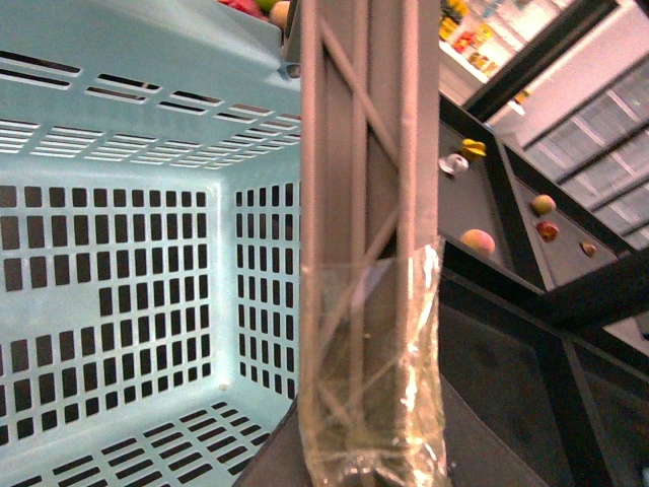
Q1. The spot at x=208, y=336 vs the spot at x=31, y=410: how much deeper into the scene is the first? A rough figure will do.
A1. 100 mm

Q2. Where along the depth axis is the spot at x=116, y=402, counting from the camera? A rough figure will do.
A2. 311 mm

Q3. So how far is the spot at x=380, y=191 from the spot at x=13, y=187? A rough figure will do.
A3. 280 mm

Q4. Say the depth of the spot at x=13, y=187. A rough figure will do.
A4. 257 mm

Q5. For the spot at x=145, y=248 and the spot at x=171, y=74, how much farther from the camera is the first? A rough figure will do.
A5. 160 mm

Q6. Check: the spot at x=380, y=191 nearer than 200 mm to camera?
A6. yep

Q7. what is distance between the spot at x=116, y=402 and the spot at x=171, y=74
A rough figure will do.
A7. 263 mm

